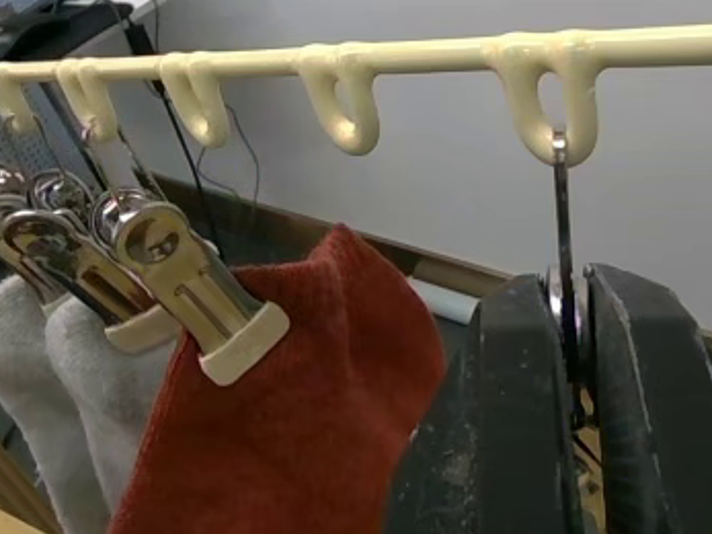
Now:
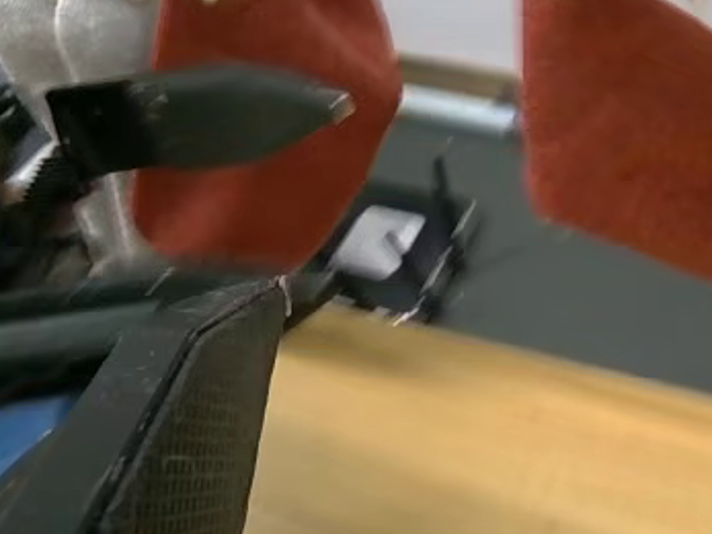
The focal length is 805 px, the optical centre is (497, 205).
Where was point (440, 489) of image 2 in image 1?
out of view
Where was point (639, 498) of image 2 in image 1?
out of view
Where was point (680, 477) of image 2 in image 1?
out of view
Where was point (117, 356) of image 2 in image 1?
on the gripper
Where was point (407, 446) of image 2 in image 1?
out of view
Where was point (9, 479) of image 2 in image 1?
on the gripper
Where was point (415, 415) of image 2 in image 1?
out of view
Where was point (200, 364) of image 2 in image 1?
on the gripper
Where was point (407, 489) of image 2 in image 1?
out of view
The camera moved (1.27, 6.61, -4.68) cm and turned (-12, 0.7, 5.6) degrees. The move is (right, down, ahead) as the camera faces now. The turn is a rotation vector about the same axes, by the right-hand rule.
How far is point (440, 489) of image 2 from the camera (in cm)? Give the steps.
In image 1: out of view, so can't triangulate
Depth by eye ~ 31.0 cm
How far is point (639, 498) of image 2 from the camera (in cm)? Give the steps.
In image 1: out of view, so can't triangulate
Depth by eye ~ 28.8 cm
